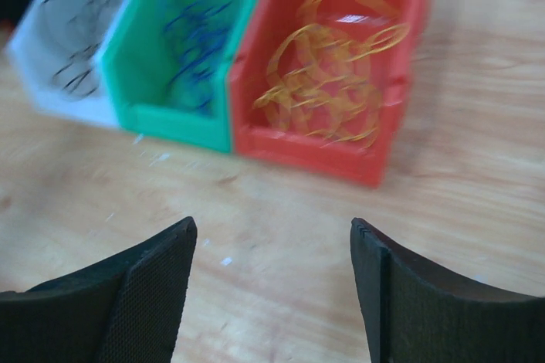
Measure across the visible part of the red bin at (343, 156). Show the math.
Actual size ≈ 12.6 cm
Edges: (235, 57), (407, 95)
Size in pixels = √((407 − 235)² + (95 − 57)²) = 176 px
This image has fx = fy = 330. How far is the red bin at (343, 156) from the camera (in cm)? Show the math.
Distance = focal length × actual size / size in pixels = 330 × 12.6 / 176 = 23.6 cm
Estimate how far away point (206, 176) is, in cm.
31.0
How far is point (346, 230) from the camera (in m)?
0.27
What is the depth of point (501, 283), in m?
0.23
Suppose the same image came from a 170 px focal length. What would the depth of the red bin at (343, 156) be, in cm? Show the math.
Distance = focal length × actual size / size in pixels = 170 × 12.6 / 176 = 12.2 cm
